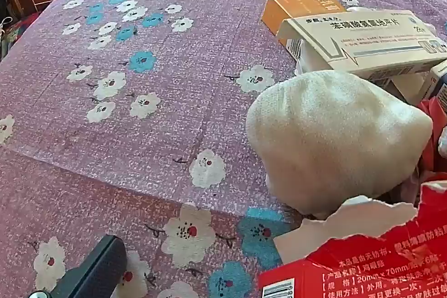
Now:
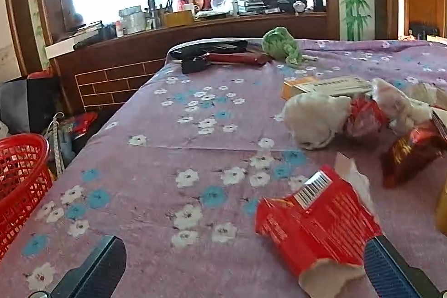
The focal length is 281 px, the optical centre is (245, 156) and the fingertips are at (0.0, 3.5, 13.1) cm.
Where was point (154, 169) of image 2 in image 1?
[10, 218]
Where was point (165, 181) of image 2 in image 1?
[20, 260]
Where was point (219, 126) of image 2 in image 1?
[127, 96]
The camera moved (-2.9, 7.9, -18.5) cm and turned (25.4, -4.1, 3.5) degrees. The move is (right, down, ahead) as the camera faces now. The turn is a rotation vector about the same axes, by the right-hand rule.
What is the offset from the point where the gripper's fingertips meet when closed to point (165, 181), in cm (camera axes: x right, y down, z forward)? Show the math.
Same point in image 1: (20, 260)
Lens distortion: too large to triangulate
Depth by eye ~ 25.9 cm
Right of the camera ~ -7.6 cm
Down from the camera ~ 2.4 cm
Offset = (right, down, depth) - fingertips = (-7.6, 2.4, 25.9) - (0.0, 3.5, 13.1) = (-7.6, -1.1, 12.8) cm
Between the fingers? no
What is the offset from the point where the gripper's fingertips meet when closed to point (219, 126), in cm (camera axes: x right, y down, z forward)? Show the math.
Same point in image 1: (127, 96)
Lens distortion: large, but it mostly cancels out here
With the camera's turn undone = (127, 96) rotated by (-25.4, 4.1, -3.5) degrees = (150, 229)
Parallax in y = 229 - 126 = 103 px
Pixels from centre = 229 - 156 = 73 px
Depth = (focal length * move down - pixels from centre * move ahead) / parallax = (281 * 7.9 - 73 * (-18.5)) / 103 = (2219.9 - (-1350.5)) / 103 = 3570.4 / 103 = 34.7 cm
Right of the camera = (x - centre x) * depth / focal length = (219 - 245) * 34.7 / 281 = -3.2 cm
Down from the camera = (y - centre y) * depth / focal length = (126 - 156) * 34.7 / 281 = -3.7 cm
Offset = (right, down, depth) - fingertips = (-3.2, -3.7, 34.7) - (0.0, 3.5, 13.1) = (-3.2, -7.2, 21.6) cm
Between the fingers? no
